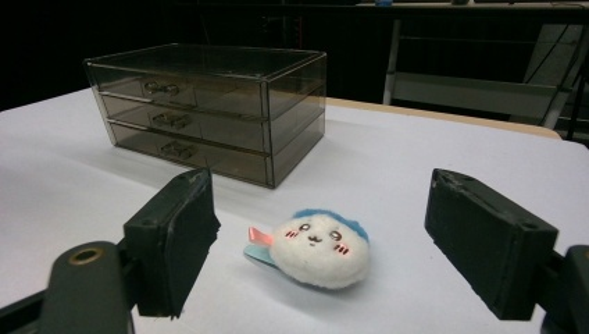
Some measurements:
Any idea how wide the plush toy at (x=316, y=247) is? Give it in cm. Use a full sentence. The real width of the plush toy at (x=316, y=247) is roughly 4.8 cm.
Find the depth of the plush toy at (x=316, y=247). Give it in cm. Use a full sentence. The plush toy at (x=316, y=247) lies at roughly 18.1 cm from the camera.
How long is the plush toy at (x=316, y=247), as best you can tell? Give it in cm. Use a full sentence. In real life, the plush toy at (x=316, y=247) is about 7.7 cm long.
